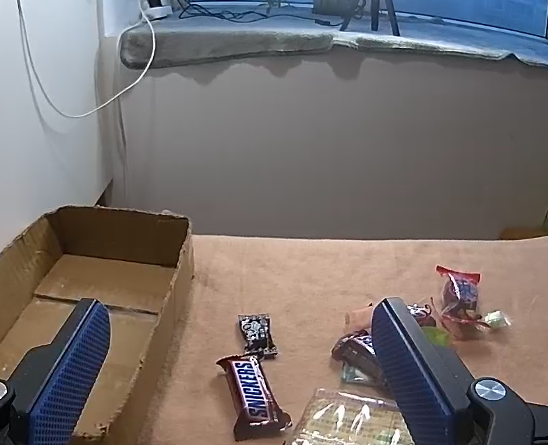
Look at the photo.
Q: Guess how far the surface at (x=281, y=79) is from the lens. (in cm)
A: Roughly 82.1 cm from the viewpoint.
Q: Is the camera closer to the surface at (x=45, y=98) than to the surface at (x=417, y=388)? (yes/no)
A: No
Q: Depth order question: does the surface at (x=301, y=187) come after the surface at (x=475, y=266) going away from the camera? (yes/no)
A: Yes
